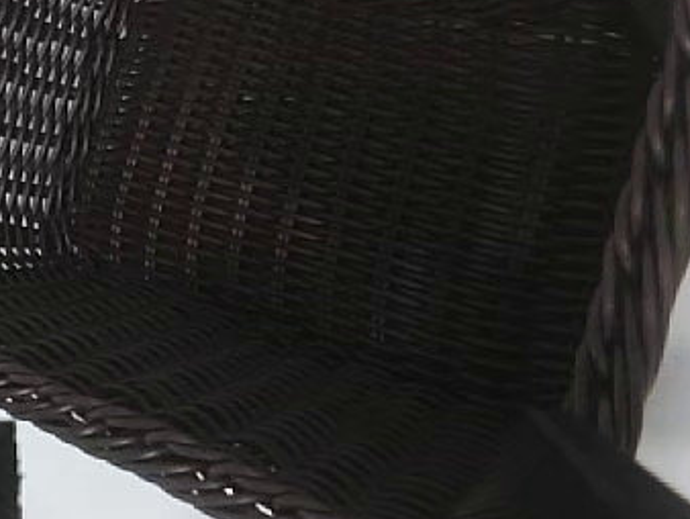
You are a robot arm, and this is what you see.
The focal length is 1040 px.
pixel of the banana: no banana in view
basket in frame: Y
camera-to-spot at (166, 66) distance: 41 cm
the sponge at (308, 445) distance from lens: not in frame
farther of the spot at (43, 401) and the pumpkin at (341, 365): no pumpkin visible
